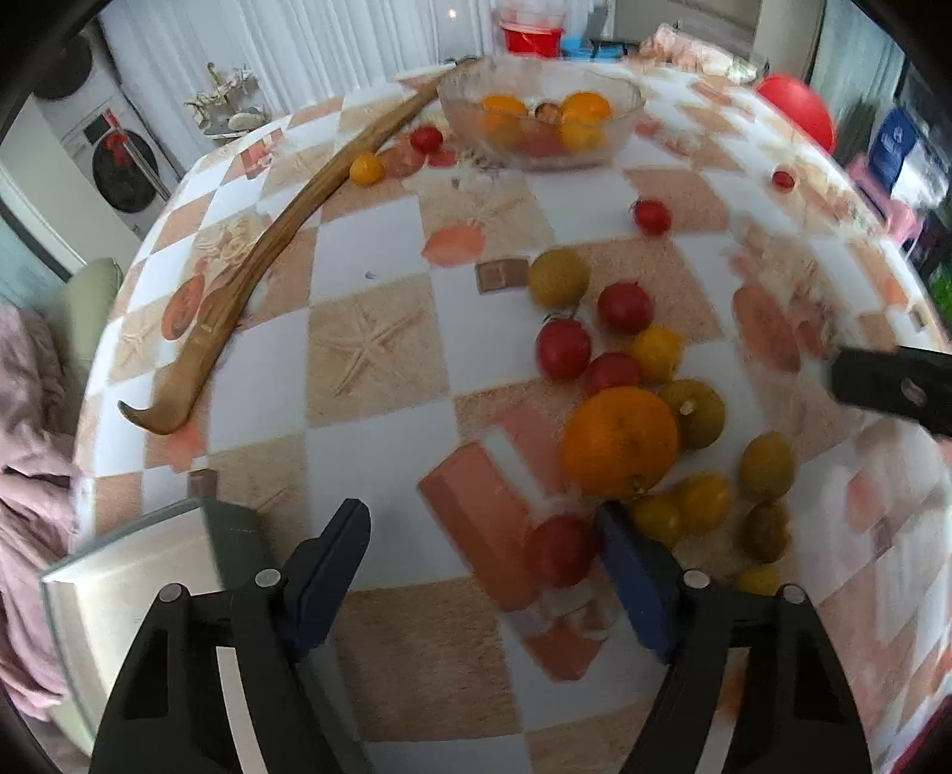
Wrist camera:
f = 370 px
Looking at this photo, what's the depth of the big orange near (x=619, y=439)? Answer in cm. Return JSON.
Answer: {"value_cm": 9.9}
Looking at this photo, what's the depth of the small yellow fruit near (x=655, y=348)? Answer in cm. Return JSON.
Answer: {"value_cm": 12.2}
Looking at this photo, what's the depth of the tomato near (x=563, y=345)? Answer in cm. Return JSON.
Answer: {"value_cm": 12.6}
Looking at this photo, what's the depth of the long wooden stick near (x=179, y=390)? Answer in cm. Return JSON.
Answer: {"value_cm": 15.2}
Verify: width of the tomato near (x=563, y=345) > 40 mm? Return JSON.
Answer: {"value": false}
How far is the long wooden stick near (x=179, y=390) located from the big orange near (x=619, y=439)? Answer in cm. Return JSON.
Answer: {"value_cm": 21.2}
